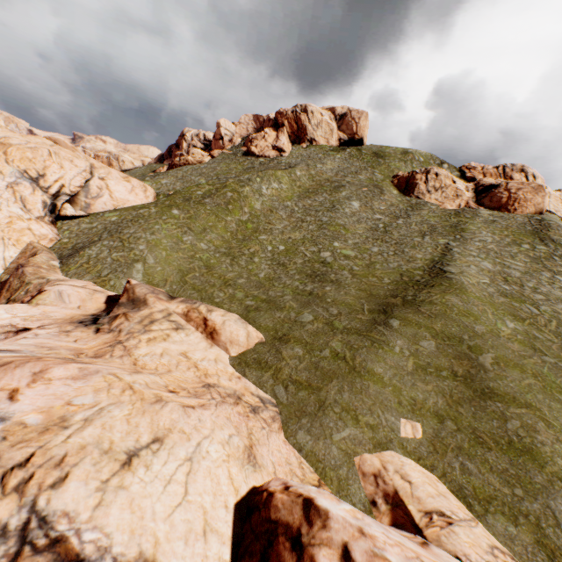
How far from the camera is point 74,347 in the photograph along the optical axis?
47.2ft

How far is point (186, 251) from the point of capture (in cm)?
3105

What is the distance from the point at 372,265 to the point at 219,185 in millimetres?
28012

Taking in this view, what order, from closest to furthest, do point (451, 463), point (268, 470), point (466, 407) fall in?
point (268, 470)
point (451, 463)
point (466, 407)

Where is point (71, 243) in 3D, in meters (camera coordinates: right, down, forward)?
(-22.22, -3.96, 29.81)

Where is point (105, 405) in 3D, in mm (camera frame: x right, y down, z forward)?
(-5402, 3831, 8664)

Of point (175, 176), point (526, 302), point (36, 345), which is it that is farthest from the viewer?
point (175, 176)

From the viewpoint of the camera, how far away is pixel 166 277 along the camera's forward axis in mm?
26859

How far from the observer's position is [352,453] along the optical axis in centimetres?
1253

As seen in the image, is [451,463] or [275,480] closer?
[275,480]

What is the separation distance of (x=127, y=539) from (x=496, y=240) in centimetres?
4284

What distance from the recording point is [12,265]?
2591cm

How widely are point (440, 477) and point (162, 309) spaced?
58.8 ft

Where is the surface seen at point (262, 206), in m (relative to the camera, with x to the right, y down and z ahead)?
(-2.78, -11.45, 43.34)

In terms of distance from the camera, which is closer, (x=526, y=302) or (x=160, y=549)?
(x=160, y=549)

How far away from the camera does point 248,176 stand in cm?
4816

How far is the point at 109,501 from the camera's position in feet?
21.8

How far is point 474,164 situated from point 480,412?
74.2m

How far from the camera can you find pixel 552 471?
38.3 ft

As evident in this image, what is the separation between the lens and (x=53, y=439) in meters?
7.26

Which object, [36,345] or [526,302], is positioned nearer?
[36,345]

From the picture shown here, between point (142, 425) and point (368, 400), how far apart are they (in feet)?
36.6

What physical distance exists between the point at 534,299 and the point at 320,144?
66.0 meters
